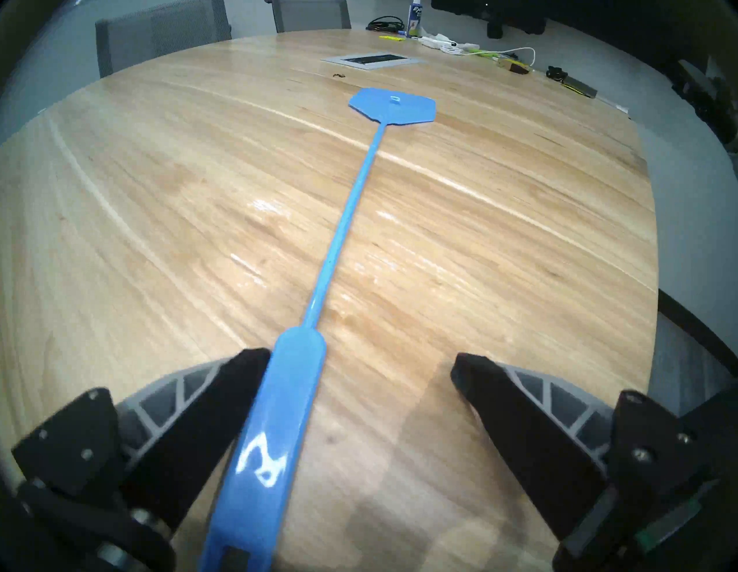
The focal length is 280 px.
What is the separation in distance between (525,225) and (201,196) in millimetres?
235

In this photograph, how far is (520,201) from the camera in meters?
0.222

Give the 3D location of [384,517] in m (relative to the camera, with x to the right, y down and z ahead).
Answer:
(0.005, 0.079, 0.087)

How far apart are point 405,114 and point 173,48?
968 mm

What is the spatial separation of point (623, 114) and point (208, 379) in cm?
123.0

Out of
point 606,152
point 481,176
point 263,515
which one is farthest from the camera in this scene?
point 606,152

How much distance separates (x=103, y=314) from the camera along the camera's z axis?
0.120 meters

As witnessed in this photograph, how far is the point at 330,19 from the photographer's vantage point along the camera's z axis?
1035mm

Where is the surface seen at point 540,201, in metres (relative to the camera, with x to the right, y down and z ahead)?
(0.146, -0.072, 0.226)

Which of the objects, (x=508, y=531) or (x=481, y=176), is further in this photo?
(x=481, y=176)

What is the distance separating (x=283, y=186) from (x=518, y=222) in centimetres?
17.4

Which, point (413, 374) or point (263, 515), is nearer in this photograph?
point (263, 515)

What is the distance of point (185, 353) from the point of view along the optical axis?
115 millimetres

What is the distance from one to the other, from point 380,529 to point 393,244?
0.139m

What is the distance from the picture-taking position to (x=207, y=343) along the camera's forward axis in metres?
0.119

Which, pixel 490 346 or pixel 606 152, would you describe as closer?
pixel 490 346

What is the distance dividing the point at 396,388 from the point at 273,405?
50 millimetres

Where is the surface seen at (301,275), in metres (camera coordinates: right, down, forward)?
(-0.036, -0.006, 0.149)

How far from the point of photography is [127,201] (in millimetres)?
176

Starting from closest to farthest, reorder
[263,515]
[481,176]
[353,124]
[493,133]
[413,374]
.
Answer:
[263,515]
[413,374]
[481,176]
[353,124]
[493,133]

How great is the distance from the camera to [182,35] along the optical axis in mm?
703

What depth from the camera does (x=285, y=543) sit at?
0.256 ft

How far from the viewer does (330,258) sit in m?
0.154
